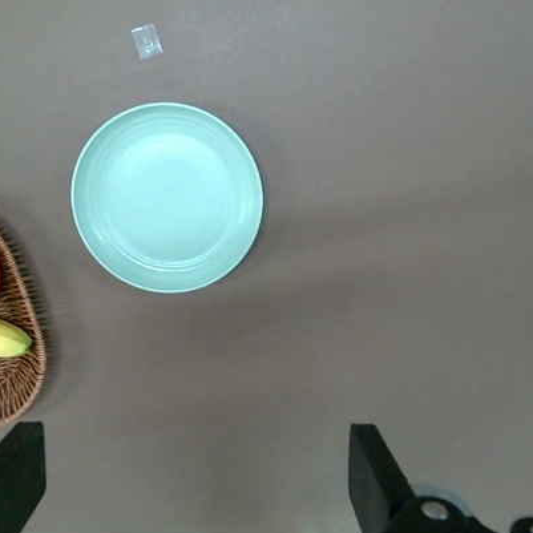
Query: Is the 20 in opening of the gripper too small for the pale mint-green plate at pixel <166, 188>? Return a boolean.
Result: False
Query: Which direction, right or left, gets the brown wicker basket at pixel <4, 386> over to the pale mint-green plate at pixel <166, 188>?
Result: Right
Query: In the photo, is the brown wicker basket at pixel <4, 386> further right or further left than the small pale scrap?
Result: Left
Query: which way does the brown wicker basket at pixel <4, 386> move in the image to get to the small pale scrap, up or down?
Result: Up
